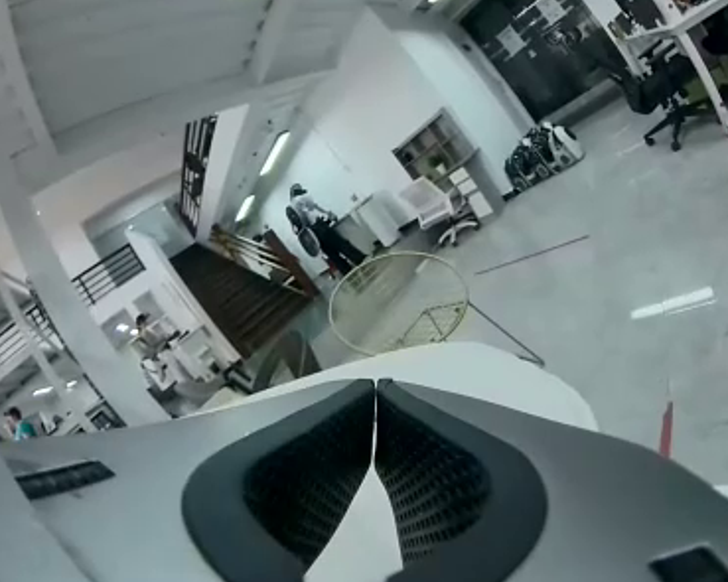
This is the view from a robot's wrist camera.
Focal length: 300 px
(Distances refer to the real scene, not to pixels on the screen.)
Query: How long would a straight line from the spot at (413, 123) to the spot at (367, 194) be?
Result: About 126.3cm
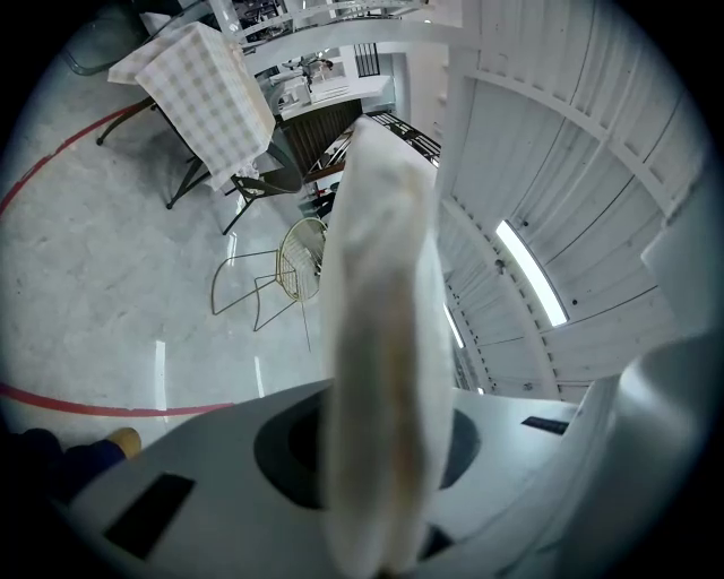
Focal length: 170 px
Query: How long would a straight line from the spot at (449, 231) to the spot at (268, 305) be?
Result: About 316.4cm
